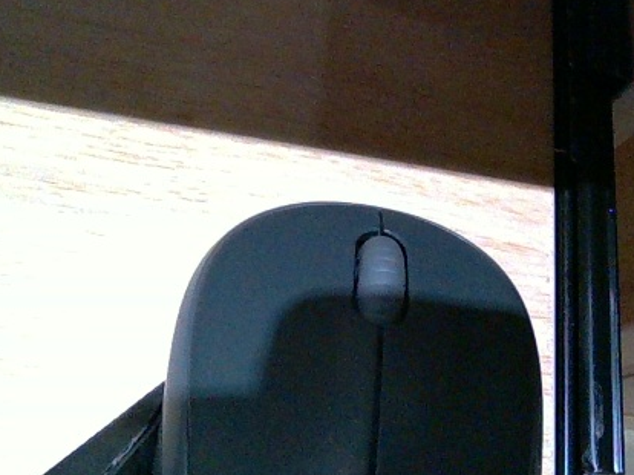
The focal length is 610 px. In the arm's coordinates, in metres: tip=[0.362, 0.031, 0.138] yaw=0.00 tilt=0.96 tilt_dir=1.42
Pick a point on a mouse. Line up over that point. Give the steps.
Mouse: at (352, 458)
Going straight down, the gripper lands at: (431, 403)
Error right in the picture ≈ -0.015 m
Error up in the picture ≈ -0.011 m
Picture right, in the arm's axes = (cos(yaw), sin(yaw)) = (cos(0.00), sin(0.00)) = (1.000, 0.000)
Picture up, in the arm's axes = (-sin(yaw), cos(yaw)) = (0.000, 1.000)
Move = error right · picture right + error up · picture up = -0.015 · (1.000, 0.000) + (-0.011) · (0.000, 1.000) = (-0.015, -0.011) m
New position = tip + move = (0.362, 0.031) + (-0.015, -0.011) = (0.347, 0.020) m
Length of the move = √((-0.015)² + (-0.011)²) = 0.019 m
Lined up before the move (within 0.02 m)? 0.019 < 0.02, so yes
